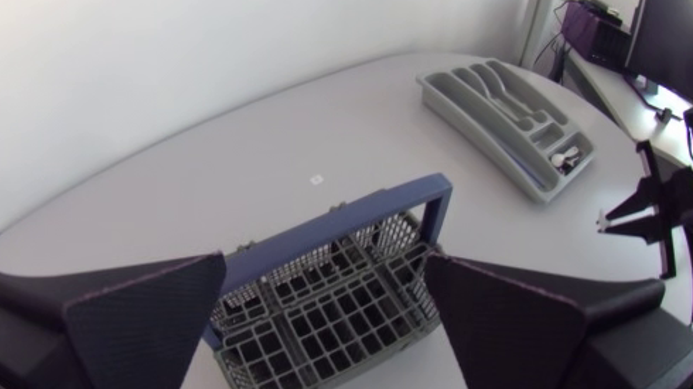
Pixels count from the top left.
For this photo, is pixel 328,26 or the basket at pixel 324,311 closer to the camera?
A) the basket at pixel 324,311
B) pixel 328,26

A

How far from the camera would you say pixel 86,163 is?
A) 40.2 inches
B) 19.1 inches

B

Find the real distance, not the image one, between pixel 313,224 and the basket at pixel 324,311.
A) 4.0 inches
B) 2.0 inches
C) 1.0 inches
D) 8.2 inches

A

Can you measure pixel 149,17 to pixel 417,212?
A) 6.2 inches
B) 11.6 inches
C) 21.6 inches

C

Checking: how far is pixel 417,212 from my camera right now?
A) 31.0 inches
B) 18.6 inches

B

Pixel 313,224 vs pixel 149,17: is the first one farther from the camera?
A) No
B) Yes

A

